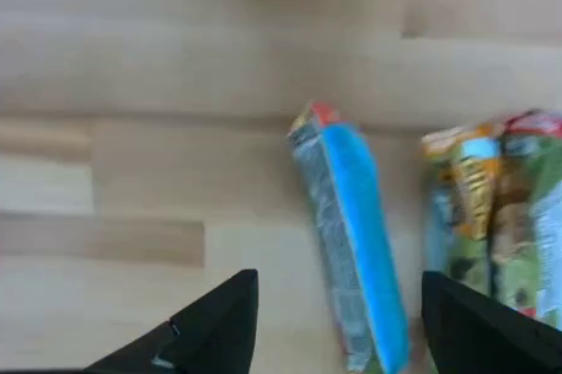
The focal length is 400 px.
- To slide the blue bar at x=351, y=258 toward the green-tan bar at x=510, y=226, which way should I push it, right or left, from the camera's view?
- right
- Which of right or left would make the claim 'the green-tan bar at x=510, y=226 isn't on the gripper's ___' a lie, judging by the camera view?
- right
